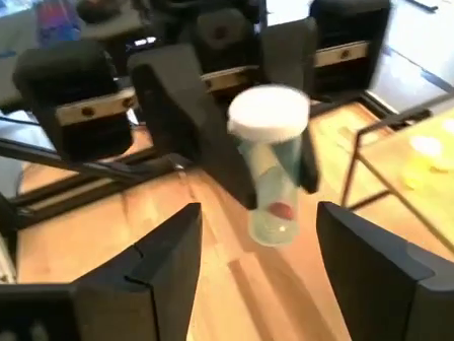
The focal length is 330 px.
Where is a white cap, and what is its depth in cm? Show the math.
Pixel: (269, 113)
Edge pixels: (228, 114), (308, 114)
Size in pixels = 308 - 228 = 80 px
True size: about 2.7 cm
Distance = focal length * true size / size in pixels = 330 * 2.7 / 80 = 11.1 cm
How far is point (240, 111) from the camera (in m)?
0.110
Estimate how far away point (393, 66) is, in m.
2.306
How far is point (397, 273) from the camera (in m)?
0.063
